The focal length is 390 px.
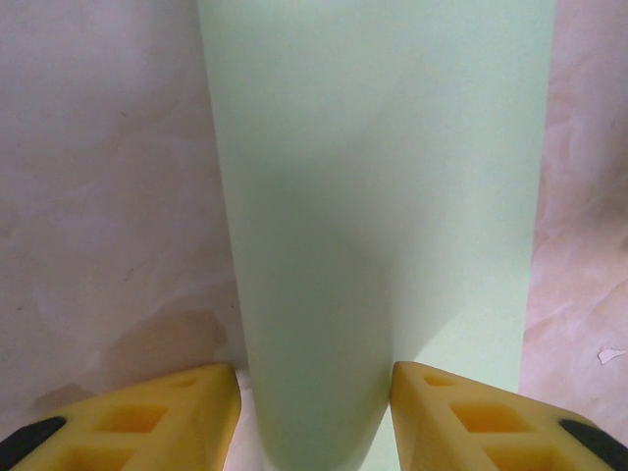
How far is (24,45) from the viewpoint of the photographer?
2.41 inches

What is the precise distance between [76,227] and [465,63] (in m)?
0.091

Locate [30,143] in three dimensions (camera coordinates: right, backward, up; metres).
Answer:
(-0.047, -0.065, 0.016)

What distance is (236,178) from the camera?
78 millimetres

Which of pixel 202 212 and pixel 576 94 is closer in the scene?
pixel 202 212

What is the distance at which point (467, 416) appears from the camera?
72 mm

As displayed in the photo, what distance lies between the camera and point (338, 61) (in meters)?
0.079

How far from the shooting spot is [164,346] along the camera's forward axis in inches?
3.26

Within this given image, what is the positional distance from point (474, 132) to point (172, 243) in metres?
0.076

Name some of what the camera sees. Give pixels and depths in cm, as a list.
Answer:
- paper (324, 245): 8.7 cm

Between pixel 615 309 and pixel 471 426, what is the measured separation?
4.09 inches

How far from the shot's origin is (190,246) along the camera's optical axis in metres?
0.079

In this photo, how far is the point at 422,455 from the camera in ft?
0.233

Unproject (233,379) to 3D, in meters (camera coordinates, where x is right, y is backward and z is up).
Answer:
(-0.018, -0.092, -0.034)

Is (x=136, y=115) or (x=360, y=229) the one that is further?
(x=360, y=229)

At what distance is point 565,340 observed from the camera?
133mm
